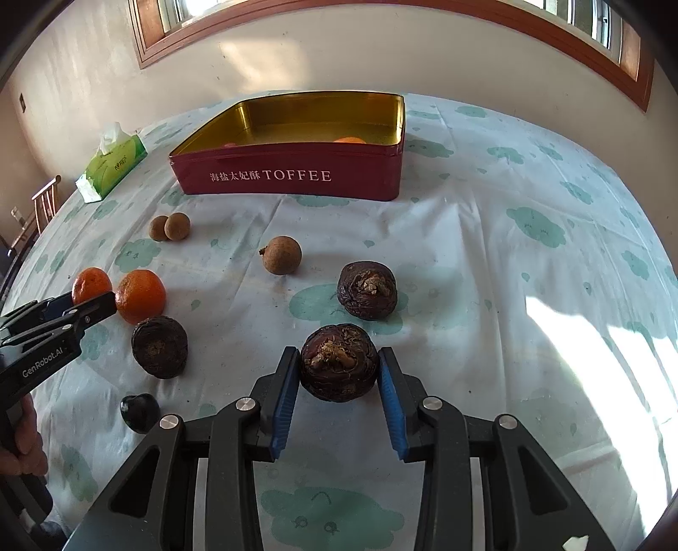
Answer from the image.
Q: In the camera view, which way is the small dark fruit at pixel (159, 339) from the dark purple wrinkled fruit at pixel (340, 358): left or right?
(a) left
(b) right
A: a
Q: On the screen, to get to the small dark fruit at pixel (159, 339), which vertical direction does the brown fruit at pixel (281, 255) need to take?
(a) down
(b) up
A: a
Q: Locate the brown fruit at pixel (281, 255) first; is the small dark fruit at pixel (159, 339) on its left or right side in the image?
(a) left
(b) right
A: a
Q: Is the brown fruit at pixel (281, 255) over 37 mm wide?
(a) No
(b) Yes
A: a
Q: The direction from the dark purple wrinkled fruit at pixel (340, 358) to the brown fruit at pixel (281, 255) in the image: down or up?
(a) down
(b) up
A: b
